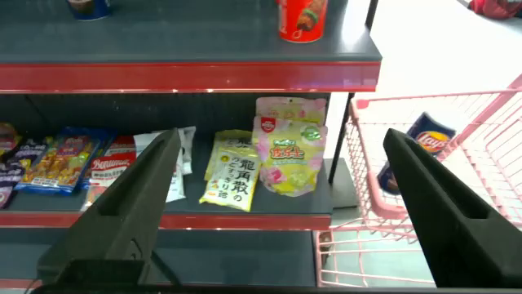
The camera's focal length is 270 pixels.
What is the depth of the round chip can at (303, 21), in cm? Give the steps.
Physical span ≈ 6.2 cm
Edge pixels: (279, 21), (324, 21)
Apparent span = 324 - 279 = 45 px
Distance from the camera = focal length * physical span / apparent span = 270 * 6.2 / 45 = 37.2 cm
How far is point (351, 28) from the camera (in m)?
0.416
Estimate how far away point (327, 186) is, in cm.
71.1
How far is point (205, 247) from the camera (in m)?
1.015
